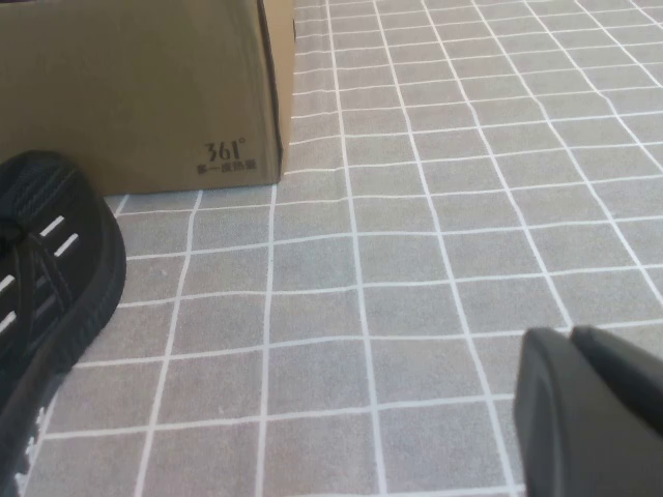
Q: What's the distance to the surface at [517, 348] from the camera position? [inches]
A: Approximately 11.2 inches.
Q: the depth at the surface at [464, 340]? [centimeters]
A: Its depth is about 29.2 centimeters.
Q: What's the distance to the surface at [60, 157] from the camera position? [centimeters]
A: Looks like 36.9 centimeters.
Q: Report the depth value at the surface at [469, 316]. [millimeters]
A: Around 304 millimeters.
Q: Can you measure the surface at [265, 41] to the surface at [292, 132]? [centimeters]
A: 11.7 centimeters or so.
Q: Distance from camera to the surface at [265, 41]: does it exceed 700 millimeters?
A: No.
